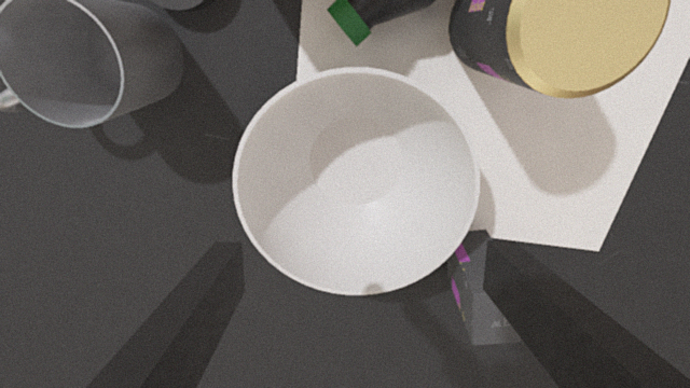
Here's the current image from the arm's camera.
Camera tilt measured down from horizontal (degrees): 66
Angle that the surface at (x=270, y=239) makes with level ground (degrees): 78
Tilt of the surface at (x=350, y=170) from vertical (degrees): 90
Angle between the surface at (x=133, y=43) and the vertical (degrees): 0
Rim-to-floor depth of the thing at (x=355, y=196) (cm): 7
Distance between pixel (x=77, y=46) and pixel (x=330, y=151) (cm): 20
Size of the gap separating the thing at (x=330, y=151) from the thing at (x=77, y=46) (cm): 7
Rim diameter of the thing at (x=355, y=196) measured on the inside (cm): 16
